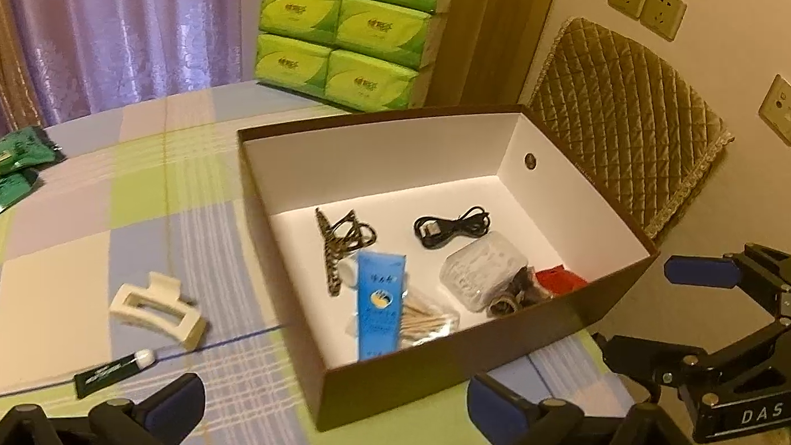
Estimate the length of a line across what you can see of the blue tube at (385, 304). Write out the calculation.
Physical span ≈ 3.9 cm
Opposite edges: (357, 304), (401, 304)
Span in the image = 401 - 357 = 44 px
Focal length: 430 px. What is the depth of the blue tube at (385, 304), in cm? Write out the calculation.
Distance from the camera = focal length · physical span / span in the image = 430 · 3.9 / 44 = 38.1 cm
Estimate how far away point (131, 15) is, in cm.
108.2
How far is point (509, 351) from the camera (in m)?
0.34
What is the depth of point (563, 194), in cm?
43.2
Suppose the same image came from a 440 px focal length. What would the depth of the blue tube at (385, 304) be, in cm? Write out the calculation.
Distance from the camera = focal length · physical span / span in the image = 440 · 3.9 / 44 = 39.0 cm
